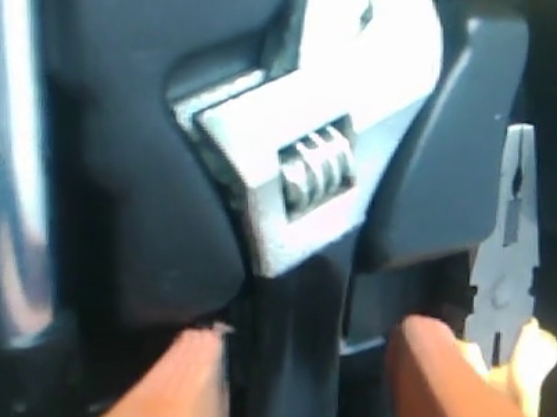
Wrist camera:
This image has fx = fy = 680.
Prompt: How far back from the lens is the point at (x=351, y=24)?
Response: 0.110 meters

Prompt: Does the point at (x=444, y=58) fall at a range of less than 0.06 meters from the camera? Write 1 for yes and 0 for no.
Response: 0

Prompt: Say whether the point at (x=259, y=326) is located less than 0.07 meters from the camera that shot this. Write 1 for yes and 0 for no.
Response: 0

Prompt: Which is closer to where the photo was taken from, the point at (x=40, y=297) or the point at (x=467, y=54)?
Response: the point at (x=40, y=297)

